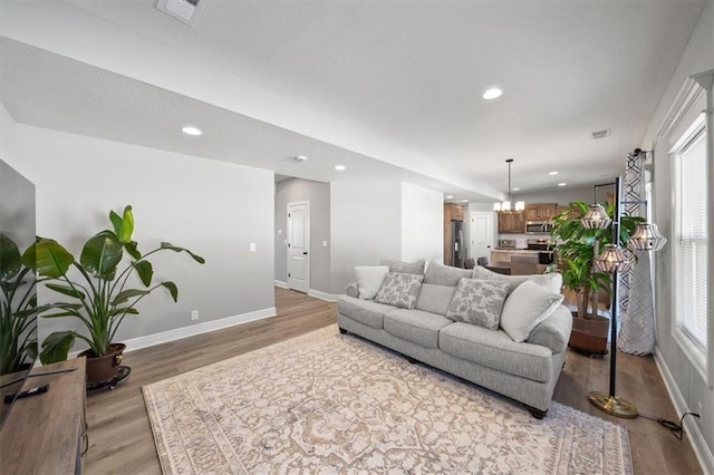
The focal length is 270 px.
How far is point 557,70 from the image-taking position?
7.14 ft

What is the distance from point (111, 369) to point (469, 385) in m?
3.12

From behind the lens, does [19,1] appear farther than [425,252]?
No

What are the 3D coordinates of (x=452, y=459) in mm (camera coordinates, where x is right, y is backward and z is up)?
(565, -1605, -1318)

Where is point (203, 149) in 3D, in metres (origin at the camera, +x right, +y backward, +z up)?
(-1.87, -3.31, 1.07)

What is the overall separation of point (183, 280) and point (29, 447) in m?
2.71

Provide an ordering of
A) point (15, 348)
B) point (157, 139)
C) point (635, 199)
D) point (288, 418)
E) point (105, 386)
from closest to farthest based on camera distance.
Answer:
point (15, 348), point (288, 418), point (105, 386), point (157, 139), point (635, 199)

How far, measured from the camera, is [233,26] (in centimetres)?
174

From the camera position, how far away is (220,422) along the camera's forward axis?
1925mm

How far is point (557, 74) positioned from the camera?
87.4 inches

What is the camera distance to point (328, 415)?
6.51ft

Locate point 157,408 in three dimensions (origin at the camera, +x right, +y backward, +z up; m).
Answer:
(-1.51, -2.06, -1.30)

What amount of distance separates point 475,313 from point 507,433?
0.95 metres

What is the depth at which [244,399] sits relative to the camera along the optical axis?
2.18 meters

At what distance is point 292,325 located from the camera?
3.95m

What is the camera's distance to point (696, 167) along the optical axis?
1.97 m

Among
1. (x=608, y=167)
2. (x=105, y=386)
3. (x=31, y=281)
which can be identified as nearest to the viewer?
(x=31, y=281)

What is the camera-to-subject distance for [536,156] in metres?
4.45

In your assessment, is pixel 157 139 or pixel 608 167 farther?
pixel 608 167

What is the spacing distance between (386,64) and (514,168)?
4.20 metres

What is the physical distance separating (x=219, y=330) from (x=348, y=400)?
2428 mm

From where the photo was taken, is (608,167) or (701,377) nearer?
(701,377)

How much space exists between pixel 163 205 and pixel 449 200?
6856 millimetres
